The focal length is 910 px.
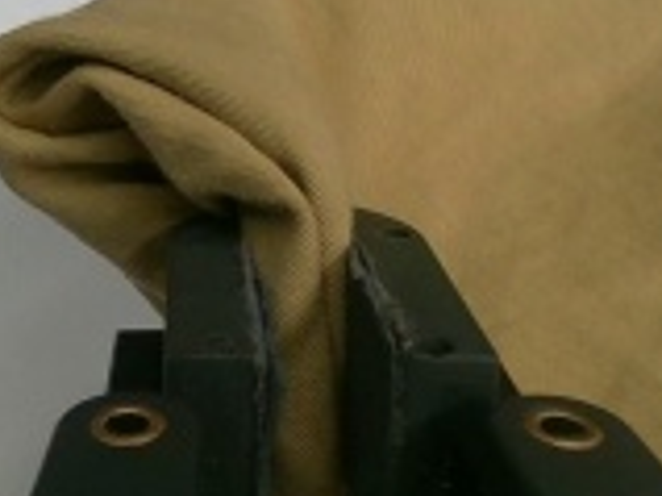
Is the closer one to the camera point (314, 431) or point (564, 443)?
point (564, 443)

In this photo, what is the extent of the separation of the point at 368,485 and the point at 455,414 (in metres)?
0.012

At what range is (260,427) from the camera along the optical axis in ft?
0.259

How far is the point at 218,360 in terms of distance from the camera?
0.076 meters

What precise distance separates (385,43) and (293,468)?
0.235 feet

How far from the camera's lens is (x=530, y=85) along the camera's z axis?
0.152 metres

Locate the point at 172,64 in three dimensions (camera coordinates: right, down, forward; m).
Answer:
(-0.016, -0.019, 0.092)

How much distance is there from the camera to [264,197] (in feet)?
0.301

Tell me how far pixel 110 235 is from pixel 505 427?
48 mm

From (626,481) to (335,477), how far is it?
0.108ft

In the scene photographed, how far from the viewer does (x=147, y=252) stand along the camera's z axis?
0.326 ft

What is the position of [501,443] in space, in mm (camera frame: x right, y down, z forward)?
(12, 15, 71)

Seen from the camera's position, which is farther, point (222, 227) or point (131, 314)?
point (131, 314)

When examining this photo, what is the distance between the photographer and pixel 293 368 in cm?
9.2

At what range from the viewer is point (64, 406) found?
177 millimetres

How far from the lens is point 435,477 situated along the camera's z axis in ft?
0.259

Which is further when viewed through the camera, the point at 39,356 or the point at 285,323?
the point at 39,356

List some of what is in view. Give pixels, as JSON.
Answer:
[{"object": "cloth", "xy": [659, 143]}]
